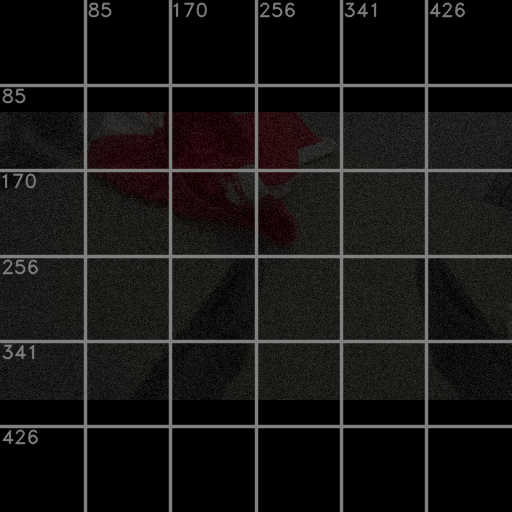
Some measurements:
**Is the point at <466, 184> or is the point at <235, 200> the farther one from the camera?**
point at <466, 184>

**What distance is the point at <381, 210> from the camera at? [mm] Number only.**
364

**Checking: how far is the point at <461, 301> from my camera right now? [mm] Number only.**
81

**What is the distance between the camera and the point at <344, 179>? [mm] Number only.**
407

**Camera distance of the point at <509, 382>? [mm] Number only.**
62

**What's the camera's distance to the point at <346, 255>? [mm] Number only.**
296

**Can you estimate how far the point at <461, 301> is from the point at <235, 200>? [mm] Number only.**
183

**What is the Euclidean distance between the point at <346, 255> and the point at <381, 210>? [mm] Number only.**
97

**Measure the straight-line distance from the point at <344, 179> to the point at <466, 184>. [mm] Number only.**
481

